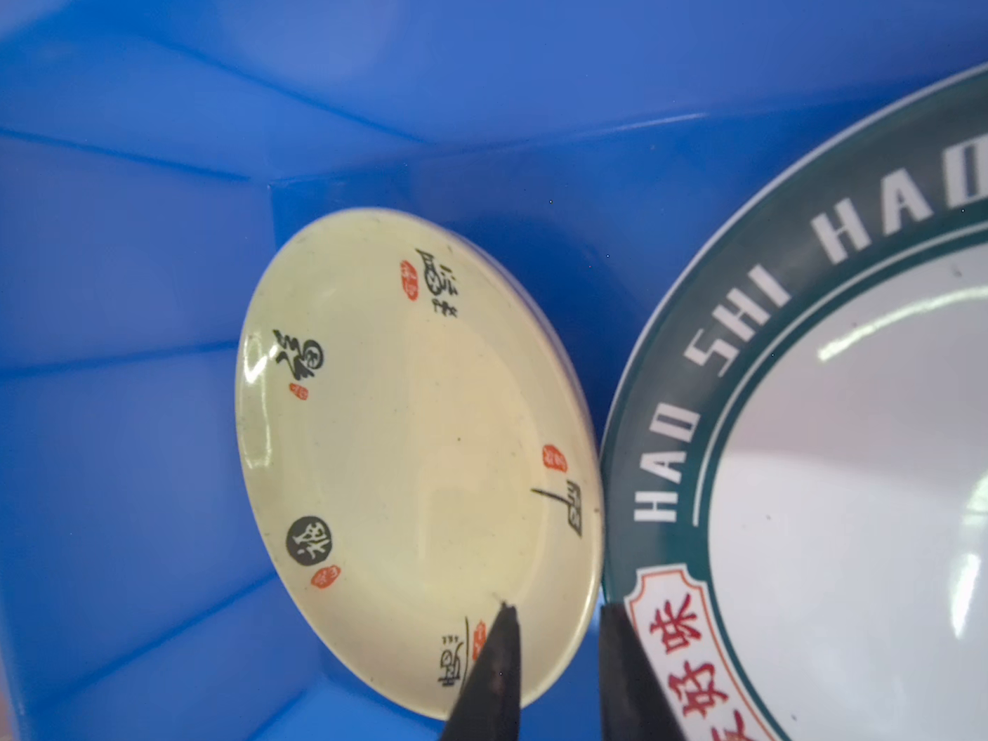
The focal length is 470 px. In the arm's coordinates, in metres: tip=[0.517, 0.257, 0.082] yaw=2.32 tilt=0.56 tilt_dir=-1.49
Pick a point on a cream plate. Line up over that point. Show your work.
Cream plate: at (405, 447)
Spot straight below the gripper: (602, 560)
Error right in the image ≈ -0.077 m
Error up in the image ≈ 0.014 m
Image right, in the arm's axes = (cos(yaw), sin(yaw)) = (cos(2.32), sin(2.32)) = (-0.681, 0.732)
Image up, in the arm's axes = (-sin(yaw), cos(yaw)) = (-0.732, -0.681)
Move = error right × image right + error up × image up = -0.077 × (-0.681, 0.732) + 0.014 × (-0.732, -0.681) = (0.042, -0.066) m
New position = tip + move = (0.517, 0.257) + (0.042, -0.066) = (0.559, 0.191) m
Distance to move = √(0.042² + (-0.066)²) = 0.078 m
Lined up already (within 0.02 m)? 0.078 ≥ 0.02, so no
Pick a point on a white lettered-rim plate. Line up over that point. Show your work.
White lettered-rim plate: at (974, 498)
Spot straight below the gripper: (602, 560)
Error right in the image ≈ 0.077 m
Error up in the image ≈ 0.023 m
Image right, in the arm's axes = (cos(yaw), sin(yaw)) = (cos(2.32), sin(2.32)) = (-0.681, 0.732)
Image up, in the arm's axes = (-sin(yaw), cos(yaw)) = (-0.732, -0.681)
Move = error right × image right + error up × image up = 0.077 × (-0.681, 0.732) + 0.023 × (-0.732, -0.681) = (-0.069, 0.041) m
New position = tip + move = (0.517, 0.257) + (-0.069, 0.041) = (0.448, 0.298) m
Distance to move = √((-0.069)² + 0.041²) = 0.080 m
Lined up already (within 0.02 m)? 0.080 ≥ 0.02, so no
